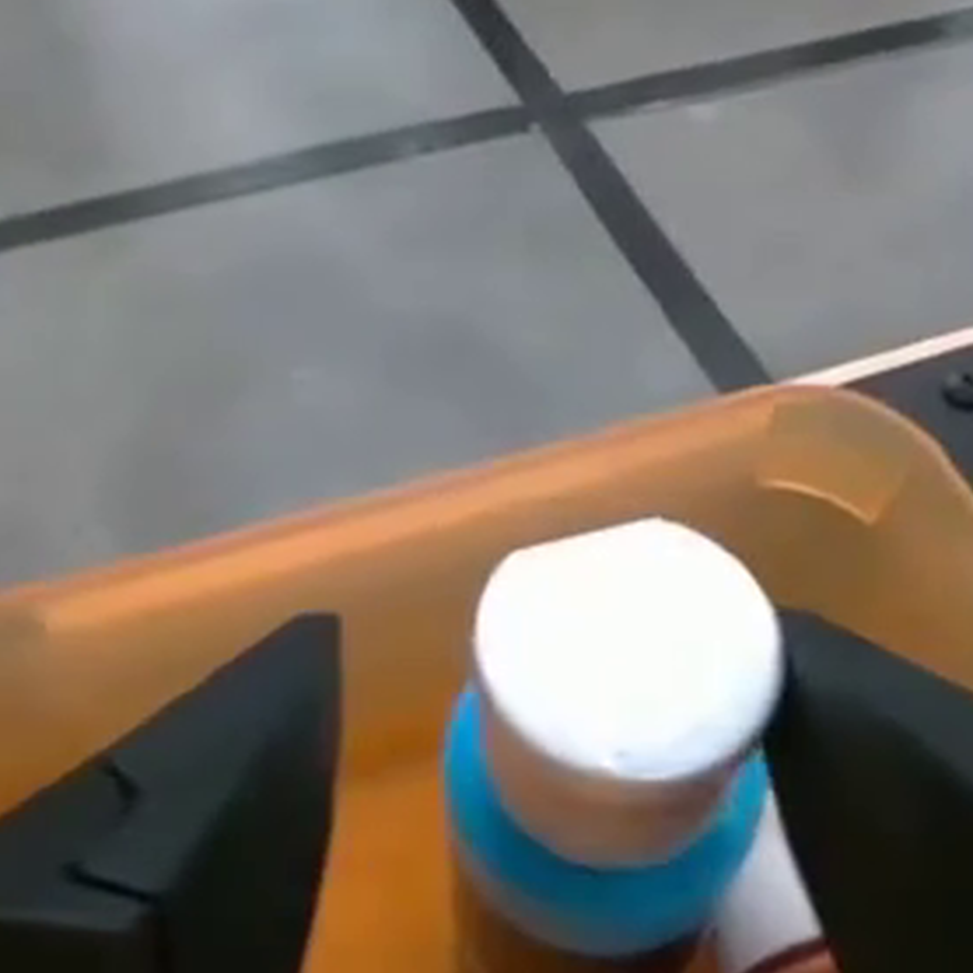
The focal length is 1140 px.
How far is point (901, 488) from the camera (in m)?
0.171
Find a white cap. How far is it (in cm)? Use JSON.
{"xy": [628, 624], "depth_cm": 10.8}
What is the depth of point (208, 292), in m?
1.546
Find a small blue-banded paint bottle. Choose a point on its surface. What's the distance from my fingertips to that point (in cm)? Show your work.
Where the fingertips would meet: pixel (571, 647), depth ≈ 10.9 cm
Small blue-banded paint bottle: pixel (603, 771), depth ≈ 10.0 cm
Ahead = object depth − fingertip depth = 10.0 − 10.9 = -0.9 cm
Right of the fingertips ≈ 0.2 cm
Down from the fingertips ≈ 1.0 cm
Distance = √(ahead² + right² + down²) = √((-0.9)² + 0.2² + 1.0²) = 1.4 cm
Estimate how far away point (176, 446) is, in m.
1.371
